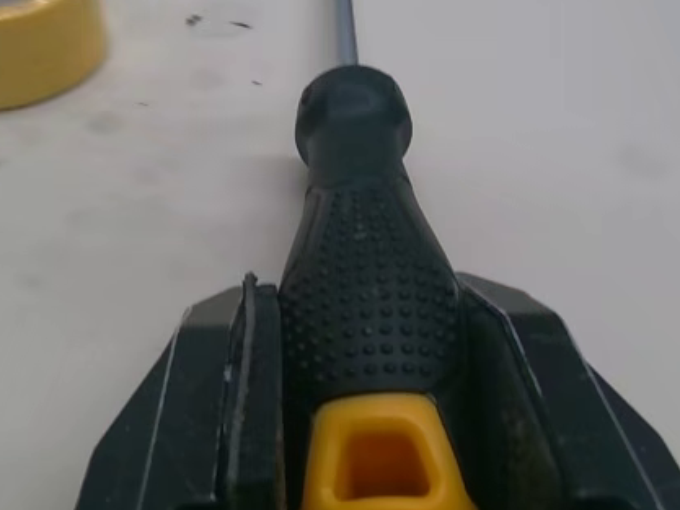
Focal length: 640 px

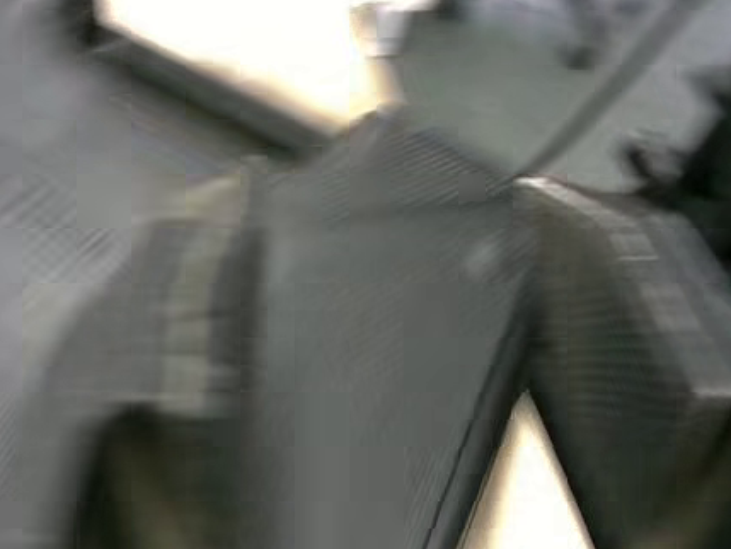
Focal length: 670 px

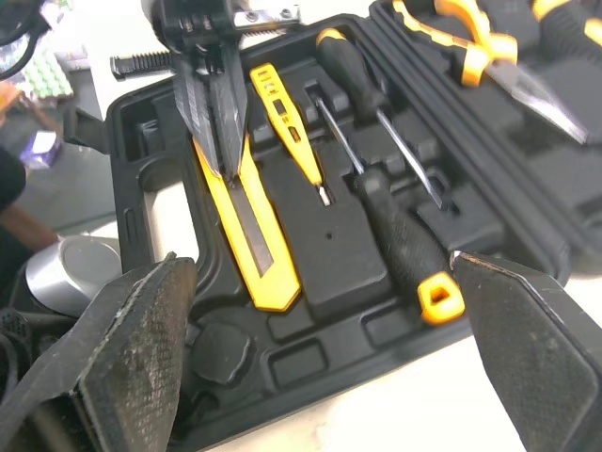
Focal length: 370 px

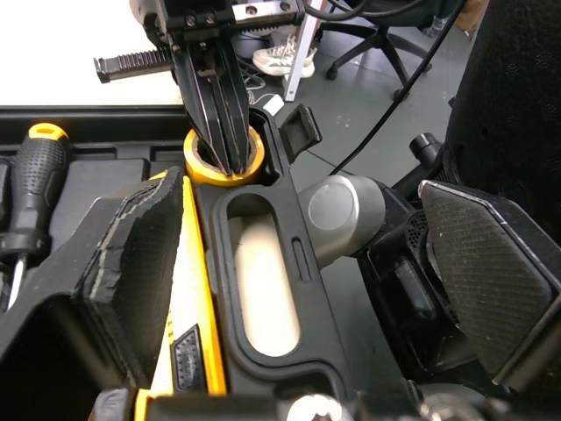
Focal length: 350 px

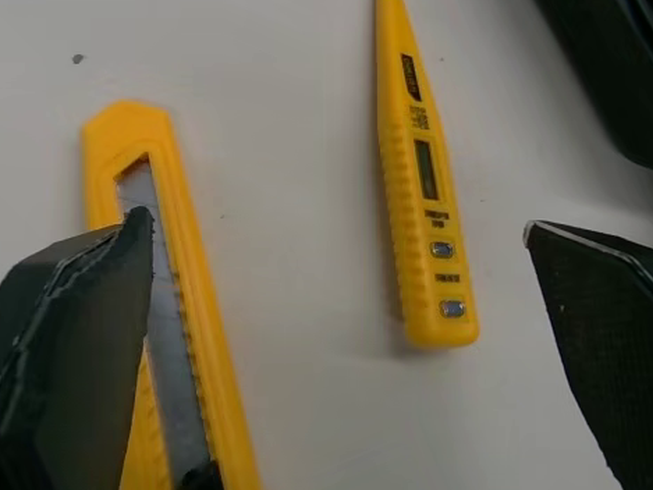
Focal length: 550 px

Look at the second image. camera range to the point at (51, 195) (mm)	213
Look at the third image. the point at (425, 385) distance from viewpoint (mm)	161
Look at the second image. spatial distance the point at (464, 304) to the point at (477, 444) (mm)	48
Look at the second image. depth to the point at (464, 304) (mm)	222
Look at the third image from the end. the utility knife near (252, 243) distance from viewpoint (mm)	195
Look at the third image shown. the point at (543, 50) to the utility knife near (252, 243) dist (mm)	220
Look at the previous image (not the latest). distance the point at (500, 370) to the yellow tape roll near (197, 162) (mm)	175
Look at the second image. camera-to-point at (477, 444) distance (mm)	194
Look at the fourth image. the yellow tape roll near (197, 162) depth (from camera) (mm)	204
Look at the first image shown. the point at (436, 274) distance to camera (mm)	86
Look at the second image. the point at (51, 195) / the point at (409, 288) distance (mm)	120
